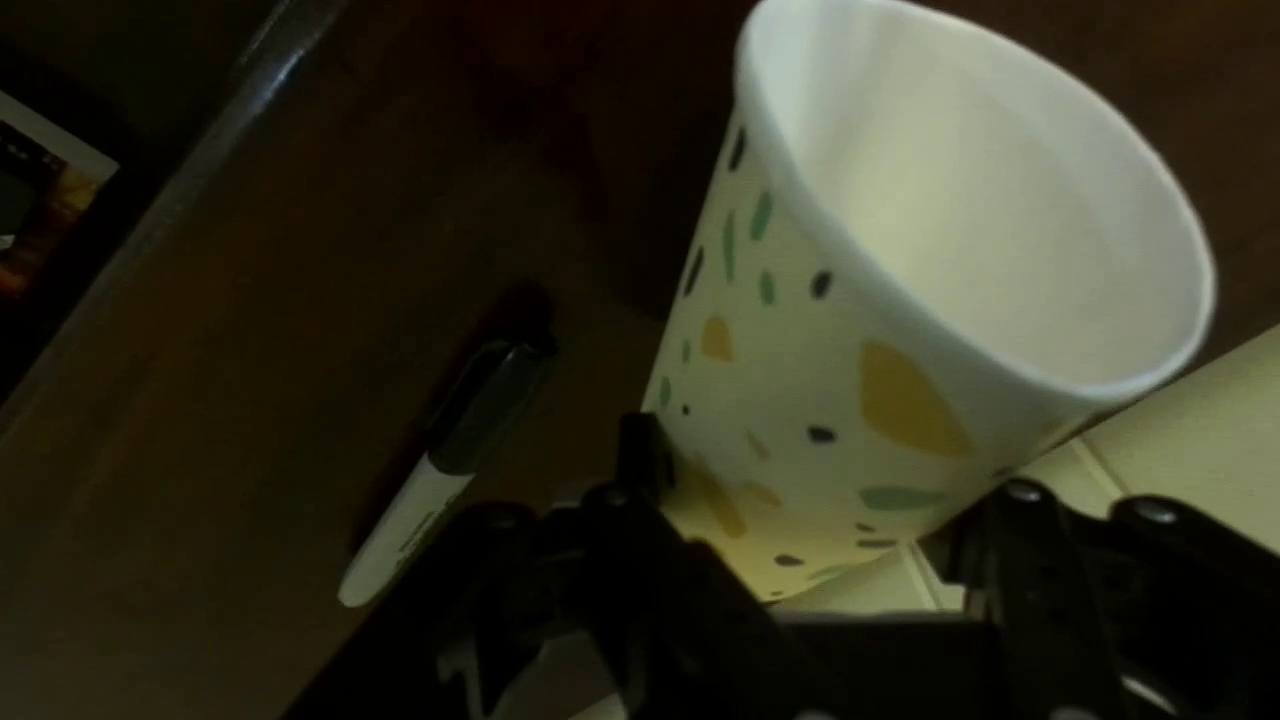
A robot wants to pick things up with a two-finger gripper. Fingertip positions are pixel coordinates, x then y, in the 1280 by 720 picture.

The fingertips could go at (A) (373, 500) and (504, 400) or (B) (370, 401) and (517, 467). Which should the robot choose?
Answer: B

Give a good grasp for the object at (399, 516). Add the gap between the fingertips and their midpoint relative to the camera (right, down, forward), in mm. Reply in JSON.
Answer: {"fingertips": [[370, 456], [471, 491]], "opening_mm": 35, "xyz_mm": [-71, 36, 236]}

